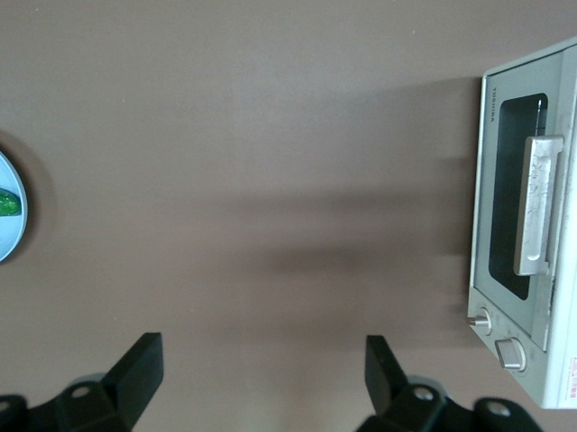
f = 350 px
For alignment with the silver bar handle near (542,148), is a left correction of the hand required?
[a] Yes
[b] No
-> [b]
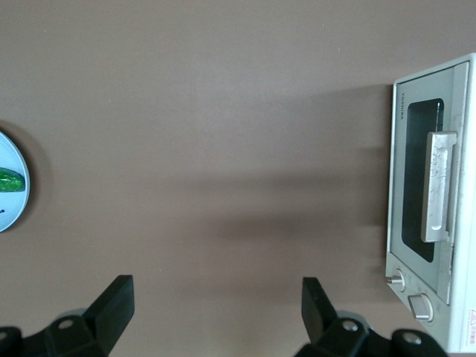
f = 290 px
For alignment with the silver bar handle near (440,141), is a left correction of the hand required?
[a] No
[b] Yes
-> [a]
